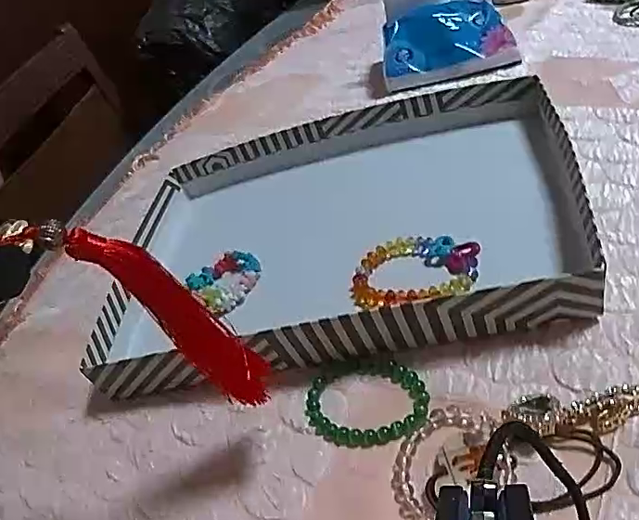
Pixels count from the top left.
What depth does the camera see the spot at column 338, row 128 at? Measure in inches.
19 inches or so.
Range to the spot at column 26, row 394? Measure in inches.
Looks like 17 inches.
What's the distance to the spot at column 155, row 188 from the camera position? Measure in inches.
Its depth is about 23 inches.
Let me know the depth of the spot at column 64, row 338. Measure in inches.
18 inches from the camera.
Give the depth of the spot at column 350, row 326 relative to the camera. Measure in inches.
12 inches.
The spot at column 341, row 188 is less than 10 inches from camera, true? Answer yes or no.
no
